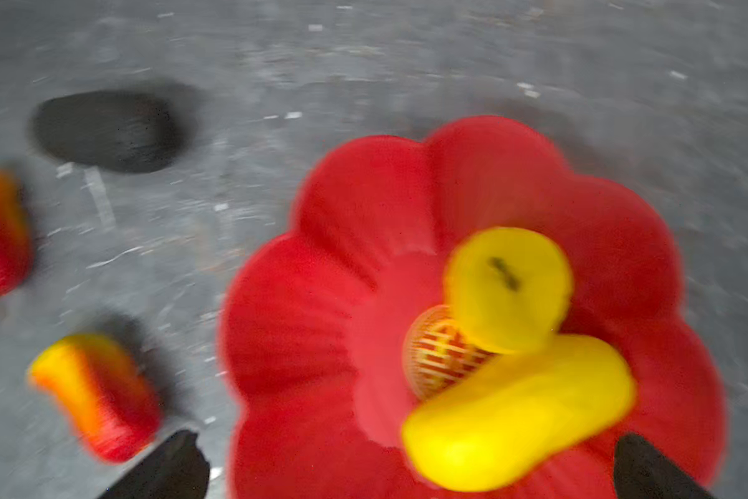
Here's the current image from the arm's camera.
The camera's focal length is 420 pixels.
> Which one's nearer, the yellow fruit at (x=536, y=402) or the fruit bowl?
the yellow fruit
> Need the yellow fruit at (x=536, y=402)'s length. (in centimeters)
11.6cm
